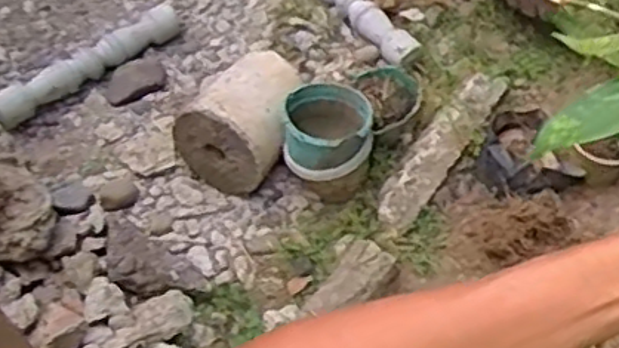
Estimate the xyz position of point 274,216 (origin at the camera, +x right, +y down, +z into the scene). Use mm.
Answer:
(-69, 85, 1666)

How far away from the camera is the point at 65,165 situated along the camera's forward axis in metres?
1.711

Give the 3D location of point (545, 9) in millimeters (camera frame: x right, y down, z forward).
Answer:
(549, -382, 1951)

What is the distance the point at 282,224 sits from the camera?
1.654m

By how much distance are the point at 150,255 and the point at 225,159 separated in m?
0.232

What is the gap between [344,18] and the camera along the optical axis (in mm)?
2015

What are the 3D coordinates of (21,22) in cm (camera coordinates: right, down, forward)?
(-62.1, -32.6, 183.9)

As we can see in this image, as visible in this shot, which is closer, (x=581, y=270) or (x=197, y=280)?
(x=581, y=270)

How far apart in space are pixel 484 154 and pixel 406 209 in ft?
0.692

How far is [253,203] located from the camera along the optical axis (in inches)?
66.38

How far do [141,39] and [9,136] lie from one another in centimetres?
35.6

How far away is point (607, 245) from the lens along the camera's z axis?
407 millimetres

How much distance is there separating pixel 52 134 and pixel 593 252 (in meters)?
1.497

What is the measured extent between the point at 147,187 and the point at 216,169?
0.473 ft

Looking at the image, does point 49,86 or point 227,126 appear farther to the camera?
point 49,86

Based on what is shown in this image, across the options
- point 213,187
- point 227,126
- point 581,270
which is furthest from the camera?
point 213,187

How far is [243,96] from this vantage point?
156.1cm

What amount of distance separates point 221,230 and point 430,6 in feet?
2.509

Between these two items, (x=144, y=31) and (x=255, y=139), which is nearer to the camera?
(x=255, y=139)

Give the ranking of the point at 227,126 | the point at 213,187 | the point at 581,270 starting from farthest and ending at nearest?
the point at 213,187 → the point at 227,126 → the point at 581,270

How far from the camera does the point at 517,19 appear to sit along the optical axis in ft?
6.507

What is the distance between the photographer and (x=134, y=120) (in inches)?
70.29

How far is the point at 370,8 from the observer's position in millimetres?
1934
